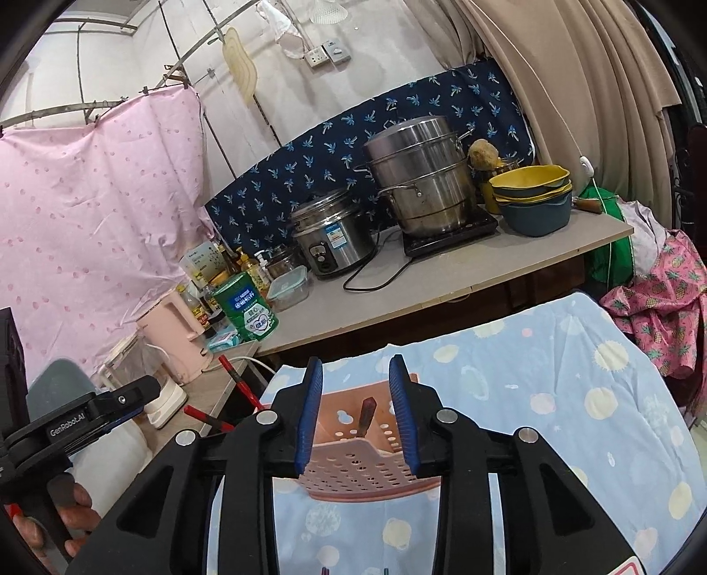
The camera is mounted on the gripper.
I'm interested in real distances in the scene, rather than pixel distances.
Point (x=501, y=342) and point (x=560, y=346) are 10 centimeters apart.
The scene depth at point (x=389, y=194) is 72 centimeters.
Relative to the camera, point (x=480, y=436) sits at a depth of 7 centimeters.
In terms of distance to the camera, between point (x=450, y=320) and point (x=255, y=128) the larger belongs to point (x=255, y=128).
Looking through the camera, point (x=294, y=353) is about 71 centimeters away.
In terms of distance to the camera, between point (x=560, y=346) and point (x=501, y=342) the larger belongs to point (x=501, y=342).
